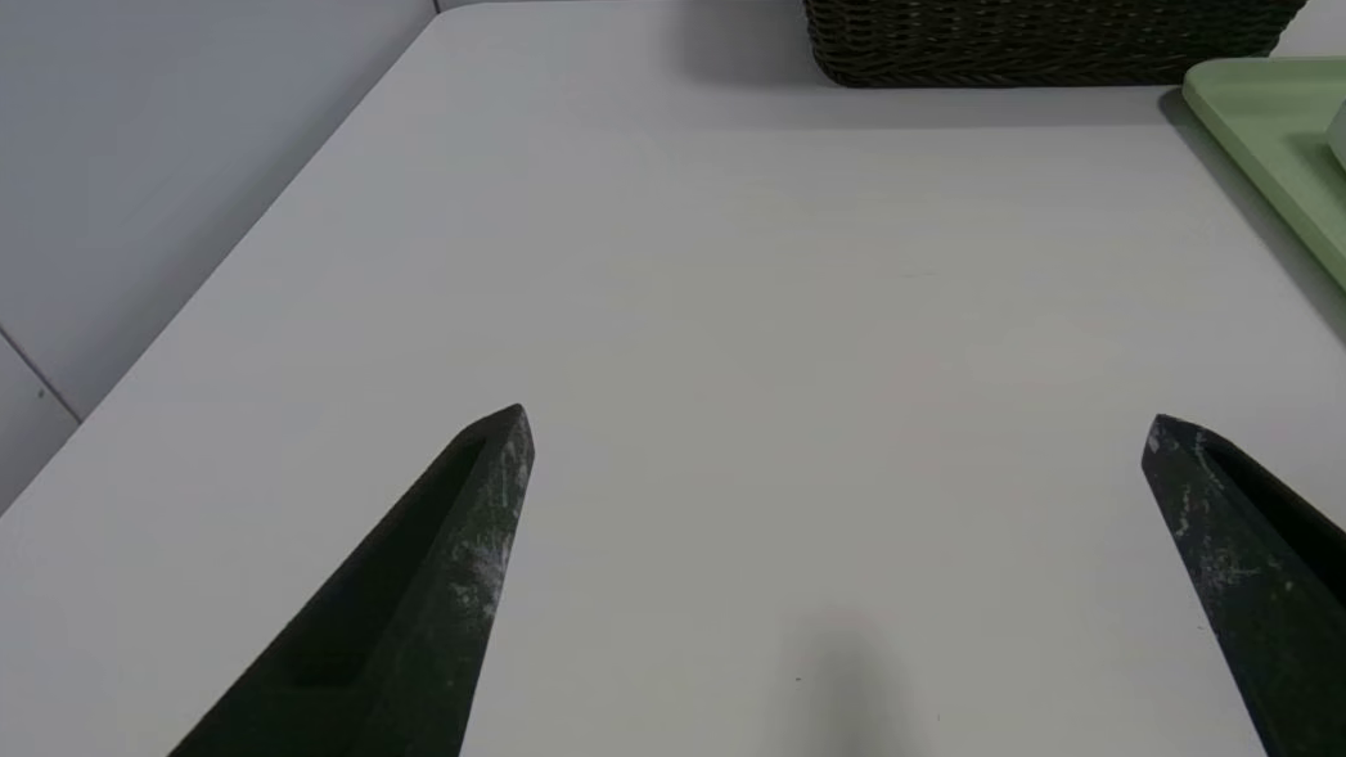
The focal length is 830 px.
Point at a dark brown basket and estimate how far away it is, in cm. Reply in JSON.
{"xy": [892, 37], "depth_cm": 40.9}
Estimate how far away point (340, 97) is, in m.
0.440
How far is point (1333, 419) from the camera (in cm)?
24.9
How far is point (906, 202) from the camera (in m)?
0.347
